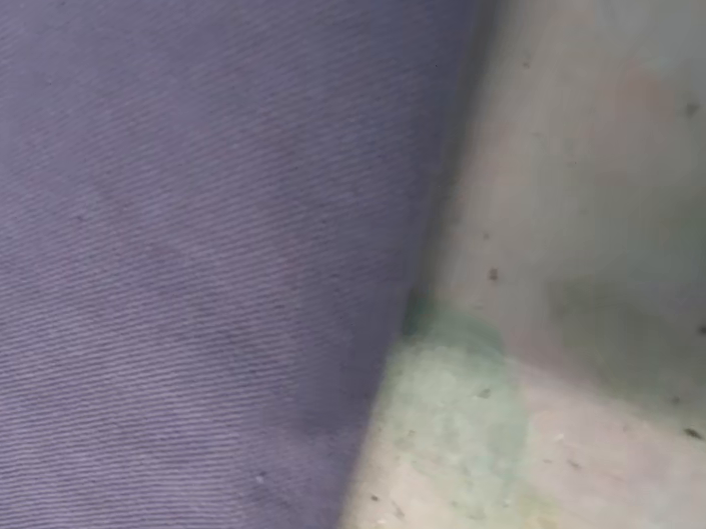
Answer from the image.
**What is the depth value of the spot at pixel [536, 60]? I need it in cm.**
15.4

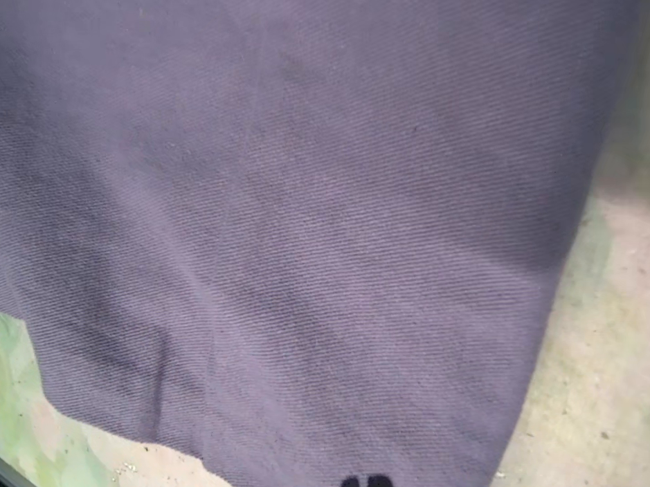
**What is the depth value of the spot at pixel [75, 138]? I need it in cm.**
20.3

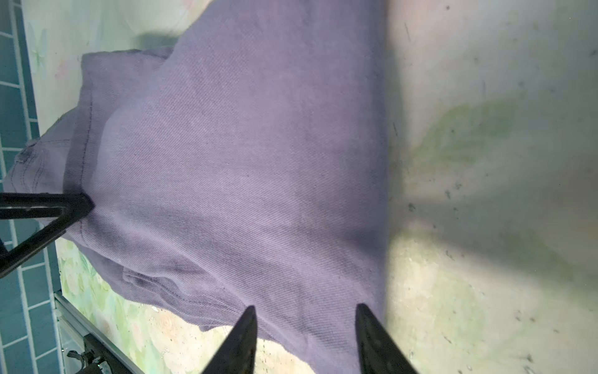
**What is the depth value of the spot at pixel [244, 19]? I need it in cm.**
11.5

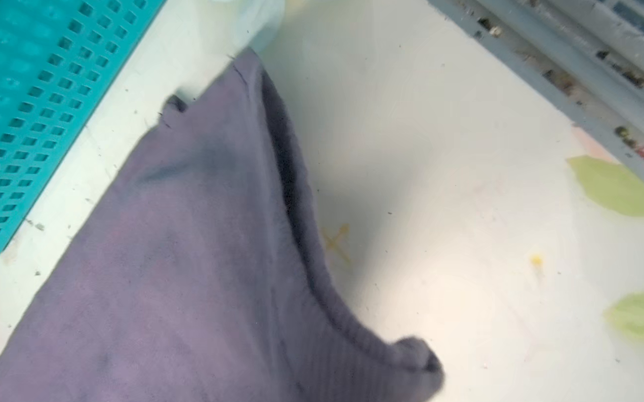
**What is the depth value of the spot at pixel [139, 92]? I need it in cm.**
22.8

